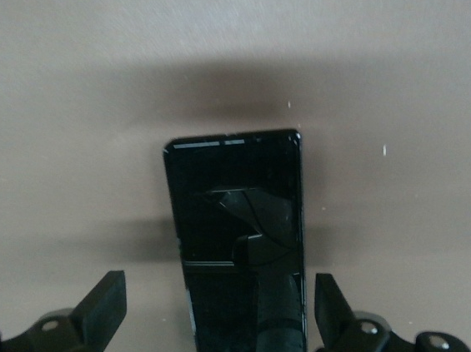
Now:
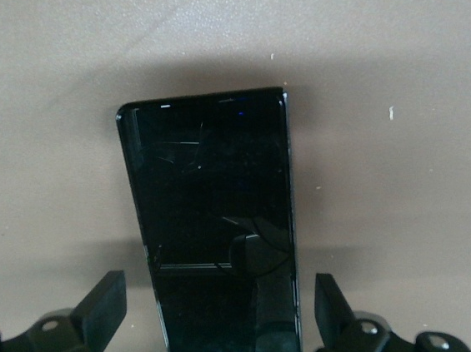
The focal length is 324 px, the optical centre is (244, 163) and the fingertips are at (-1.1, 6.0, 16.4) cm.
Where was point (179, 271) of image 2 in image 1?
[205, 269]
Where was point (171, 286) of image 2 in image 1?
[199, 283]
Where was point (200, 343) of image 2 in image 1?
[222, 333]
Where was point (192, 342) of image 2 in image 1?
[216, 332]
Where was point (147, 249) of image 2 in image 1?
[181, 253]
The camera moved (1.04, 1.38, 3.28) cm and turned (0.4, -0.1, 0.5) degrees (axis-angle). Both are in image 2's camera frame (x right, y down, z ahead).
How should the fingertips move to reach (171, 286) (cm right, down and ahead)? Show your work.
Match in image 1: (199, 283)
Lens distortion: small
With the camera's turn undone = (199, 283) rotated by (-0.4, 0.1, -0.5) degrees = (201, 286)
Shift in x = 201 − 171 = 30 px
Pixels from centre = 201 − 244 = -43 px
Depth = (focal length × move right − pixels from centre × move ahead) ÷ shift = (324 × 1.04 − (-43) × 3.28) ÷ 30 = (336.96 − (-141.04)) ÷ 30 = 478 ÷ 30 = 15.9 cm
Right of the camera = (x − centre x) × depth ÷ focal length = (171 − 244) × 15.9 ÷ 324 = -3.6 cm
Down from the camera = (y − centre y) × depth ÷ focal length = (286 − 163) × 15.9 ÷ 324 = 6.0 cm
From the fingertips = (right, down, depth) − fingertips = (-3.6, 6.0, 15.9) − (-1.1, 6.0, 16.4) = (-2.5, 0.0, -0.5) cm
If I closed now, would that point be between the fingertips? maybe
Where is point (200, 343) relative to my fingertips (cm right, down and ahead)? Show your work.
Match in image 1: (222, 333)
Lens distortion: small
With the camera's turn undone = (222, 333) rotated by (-0.4, 0.1, -0.5) degrees = (224, 336)
Shift in x = 224 − 200 = 24 px
Pixels from centre = 224 − 244 = -20 px
Depth = (focal length × move right − pixels from centre × move ahead) ÷ shift = (324 × 1.04 − (-20) × 3.28) ÷ 24 = (336.96 − (-65.6)) ÷ 24 = 402.56 ÷ 24 = 16.8 cm
Right of the camera = (x − centre x) × depth ÷ focal length = (200 − 244) × 16.8 ÷ 324 = -2.3 cm
Down from the camera = (y − centre y) × depth ÷ focal length = (343 − 163) × 16.8 ÷ 324 = 9.3 cm
From the fingertips = (right, down, depth) − fingertips = (-2.3, 9.3, 16.8) − (-1.1, 6.0, 16.4) = (-1.2, 3.3, 0.4) cm
If I closed now, would that point be between the fingertips? no
